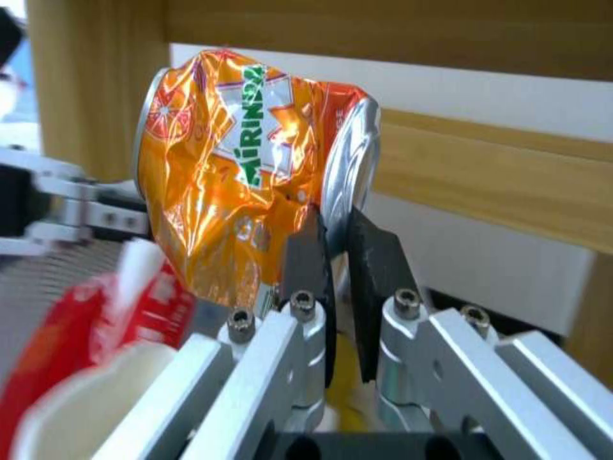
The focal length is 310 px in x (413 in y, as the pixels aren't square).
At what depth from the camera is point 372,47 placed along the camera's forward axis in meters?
0.680

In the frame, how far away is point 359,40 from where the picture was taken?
68.7 centimetres

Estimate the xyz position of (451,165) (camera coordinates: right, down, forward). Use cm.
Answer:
(17.9, -5.9, 38.2)

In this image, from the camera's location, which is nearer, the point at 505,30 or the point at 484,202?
the point at 484,202

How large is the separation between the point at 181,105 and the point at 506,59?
64.6 cm

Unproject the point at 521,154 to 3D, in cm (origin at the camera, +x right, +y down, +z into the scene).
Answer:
(24.5, -6.4, 35.2)

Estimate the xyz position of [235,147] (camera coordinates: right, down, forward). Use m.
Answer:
(-0.033, -0.028, 0.144)

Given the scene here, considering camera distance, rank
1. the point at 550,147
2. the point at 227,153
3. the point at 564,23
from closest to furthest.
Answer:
the point at 227,153 < the point at 550,147 < the point at 564,23

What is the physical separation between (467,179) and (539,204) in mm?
78

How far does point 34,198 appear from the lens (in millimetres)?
151

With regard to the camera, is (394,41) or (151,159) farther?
(394,41)

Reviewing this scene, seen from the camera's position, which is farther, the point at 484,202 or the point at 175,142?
the point at 484,202

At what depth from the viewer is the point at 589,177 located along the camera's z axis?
331 millimetres

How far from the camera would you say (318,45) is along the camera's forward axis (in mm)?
730

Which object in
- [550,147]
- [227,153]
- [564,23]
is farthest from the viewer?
[564,23]

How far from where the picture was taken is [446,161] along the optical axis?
384 mm

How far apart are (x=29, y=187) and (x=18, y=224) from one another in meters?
0.014

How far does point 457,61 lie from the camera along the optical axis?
612 mm

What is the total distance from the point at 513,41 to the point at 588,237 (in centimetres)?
35.7

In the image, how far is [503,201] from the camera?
1.199 feet

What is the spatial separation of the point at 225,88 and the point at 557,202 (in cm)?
37.8

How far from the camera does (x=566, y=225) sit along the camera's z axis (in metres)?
0.347

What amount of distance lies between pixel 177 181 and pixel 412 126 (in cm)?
32.4
